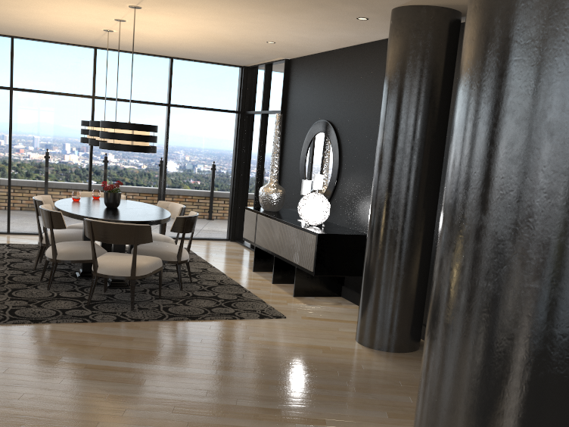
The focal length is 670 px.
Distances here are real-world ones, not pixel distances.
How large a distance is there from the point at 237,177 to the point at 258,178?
2.51ft

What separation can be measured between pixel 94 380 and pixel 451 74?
3508 millimetres

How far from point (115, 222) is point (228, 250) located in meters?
3.67

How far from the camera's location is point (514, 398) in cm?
137

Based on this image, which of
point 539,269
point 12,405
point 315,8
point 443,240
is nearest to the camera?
point 539,269

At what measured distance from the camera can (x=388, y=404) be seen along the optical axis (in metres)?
4.29

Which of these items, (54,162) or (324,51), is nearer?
(324,51)

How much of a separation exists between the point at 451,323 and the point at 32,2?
245 inches

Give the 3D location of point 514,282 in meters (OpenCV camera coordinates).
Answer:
(0.47, 0.14, 1.36)

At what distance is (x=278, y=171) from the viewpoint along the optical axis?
8429 mm

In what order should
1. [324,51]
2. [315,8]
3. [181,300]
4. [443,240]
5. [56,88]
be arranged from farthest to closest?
[56,88] → [324,51] → [181,300] → [315,8] → [443,240]

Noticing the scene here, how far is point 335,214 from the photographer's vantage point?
7.65 meters

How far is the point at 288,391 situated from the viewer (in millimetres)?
4363

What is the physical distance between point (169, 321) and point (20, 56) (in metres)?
5.40

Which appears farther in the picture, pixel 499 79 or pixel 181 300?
pixel 181 300

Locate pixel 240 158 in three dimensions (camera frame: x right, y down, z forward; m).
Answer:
(-0.68, -0.86, 10.56)

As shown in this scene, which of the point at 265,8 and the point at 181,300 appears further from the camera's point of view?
the point at 181,300

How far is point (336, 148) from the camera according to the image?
7642 mm

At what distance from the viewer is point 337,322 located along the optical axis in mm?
6268

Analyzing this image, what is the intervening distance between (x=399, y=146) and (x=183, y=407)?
2.65 m

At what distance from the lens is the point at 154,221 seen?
21.4 ft

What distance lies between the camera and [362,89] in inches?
284

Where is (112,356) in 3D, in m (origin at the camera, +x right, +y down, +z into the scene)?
(-1.24, 1.03, 4.73)
